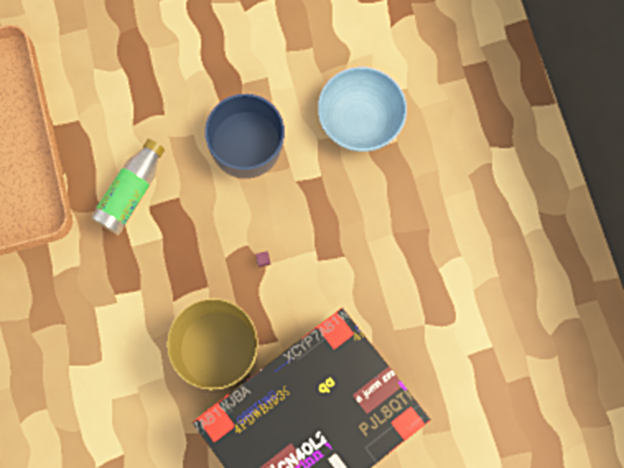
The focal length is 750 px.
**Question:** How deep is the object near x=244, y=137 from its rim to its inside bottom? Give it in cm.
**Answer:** 5 cm

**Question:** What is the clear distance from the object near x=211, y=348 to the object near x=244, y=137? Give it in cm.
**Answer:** 19 cm

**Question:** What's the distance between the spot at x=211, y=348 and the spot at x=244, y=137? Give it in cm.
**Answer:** 31 cm

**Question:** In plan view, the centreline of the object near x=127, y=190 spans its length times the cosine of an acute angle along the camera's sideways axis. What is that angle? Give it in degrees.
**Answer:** 61 degrees

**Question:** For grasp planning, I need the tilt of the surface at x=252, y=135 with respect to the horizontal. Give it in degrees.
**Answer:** 0 degrees

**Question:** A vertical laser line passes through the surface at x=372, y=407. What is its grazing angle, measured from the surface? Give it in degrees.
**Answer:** 90 degrees

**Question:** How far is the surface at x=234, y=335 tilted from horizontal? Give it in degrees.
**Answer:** 0 degrees

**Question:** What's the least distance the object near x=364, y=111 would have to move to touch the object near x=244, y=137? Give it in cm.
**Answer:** 5 cm

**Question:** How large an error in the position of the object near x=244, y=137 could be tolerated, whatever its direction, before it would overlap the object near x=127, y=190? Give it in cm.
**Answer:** 6 cm

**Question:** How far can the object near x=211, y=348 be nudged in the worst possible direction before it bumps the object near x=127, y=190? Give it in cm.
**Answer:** 16 cm

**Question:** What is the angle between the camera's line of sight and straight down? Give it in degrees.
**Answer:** 13 degrees

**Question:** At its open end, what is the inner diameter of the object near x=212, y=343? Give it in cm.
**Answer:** 11 cm

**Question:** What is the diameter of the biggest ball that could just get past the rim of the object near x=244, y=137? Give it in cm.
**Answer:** 10 cm

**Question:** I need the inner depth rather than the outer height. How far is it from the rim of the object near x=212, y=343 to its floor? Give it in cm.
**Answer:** 11 cm

